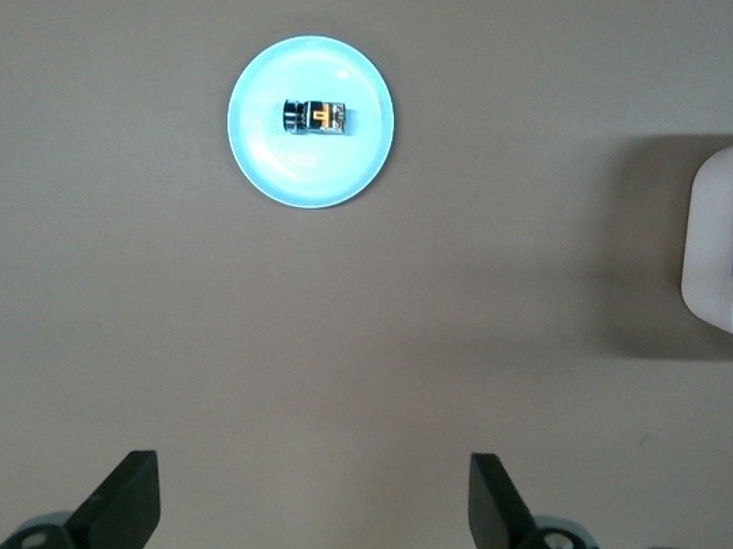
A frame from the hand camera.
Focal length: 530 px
check: width of the light blue plate at <305, 170> < 9 centimeters? Answer in JSON.
Answer:
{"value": false}
